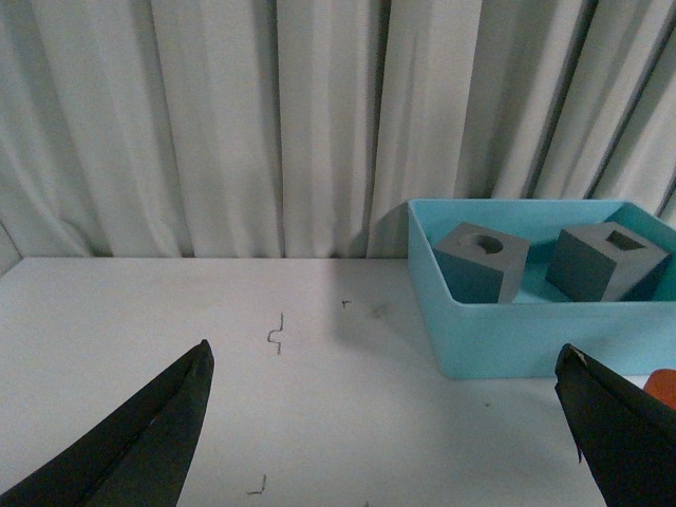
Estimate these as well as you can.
Comparing the surface at column 113, row 153 with the surface at column 115, row 270, the nearer to the camera is the surface at column 113, row 153.
Compared with the surface at column 285, row 454, the surface at column 225, row 198 is farther from the lens by 20 cm.
The picture puts the surface at column 436, row 37 at a depth of 45 cm.
As the crow flies, the surface at column 115, row 270 to the surface at column 285, row 454 is 40 cm.
The straight-line distance between the surface at column 436, row 37 and the surface at column 515, row 50 is 11 cm.
